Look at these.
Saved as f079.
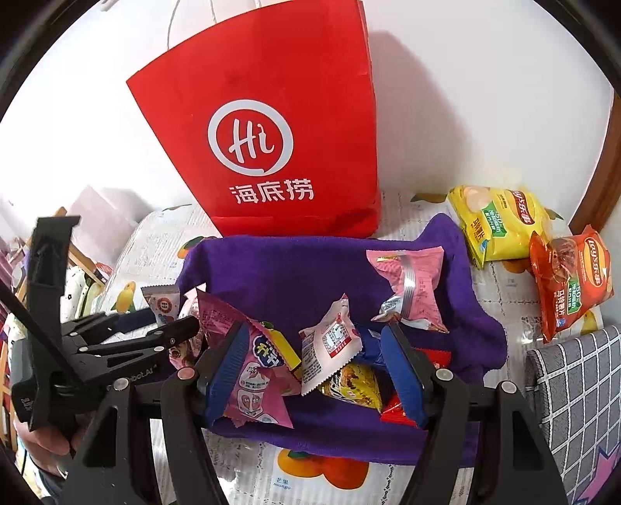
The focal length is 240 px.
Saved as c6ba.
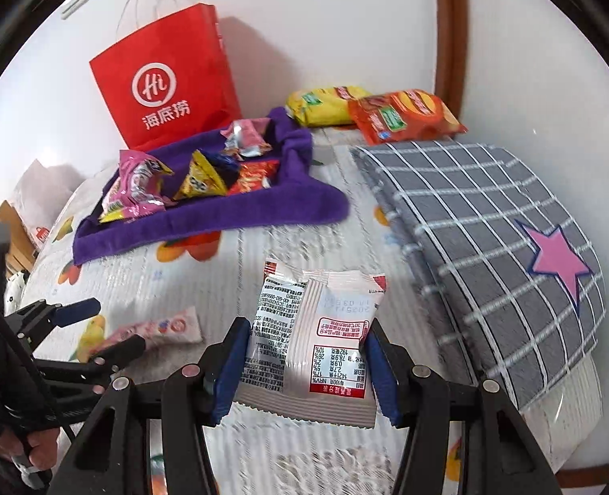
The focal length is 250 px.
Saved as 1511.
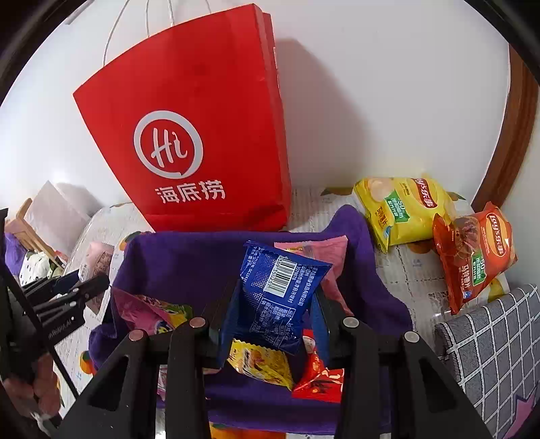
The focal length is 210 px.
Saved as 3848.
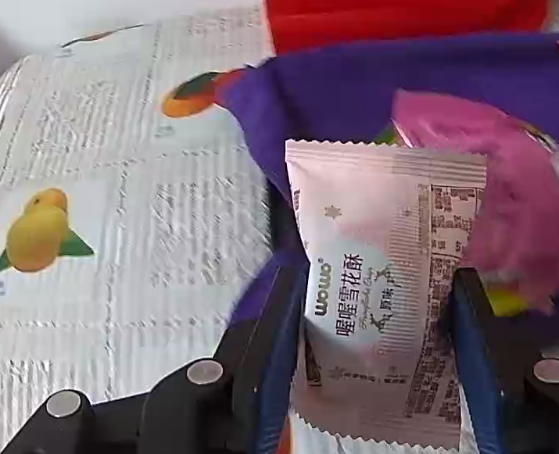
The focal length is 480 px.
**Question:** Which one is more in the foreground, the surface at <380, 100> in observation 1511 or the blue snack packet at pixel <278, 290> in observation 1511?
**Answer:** The blue snack packet at pixel <278, 290> in observation 1511 is in front.

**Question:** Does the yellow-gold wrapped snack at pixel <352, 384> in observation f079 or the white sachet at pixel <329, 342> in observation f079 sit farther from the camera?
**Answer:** My answer is the white sachet.

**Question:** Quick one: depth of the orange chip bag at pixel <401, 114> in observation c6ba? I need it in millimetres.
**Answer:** I'd say 319 mm.

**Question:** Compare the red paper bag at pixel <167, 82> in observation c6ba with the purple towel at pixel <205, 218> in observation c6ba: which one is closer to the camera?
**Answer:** The purple towel is closer.

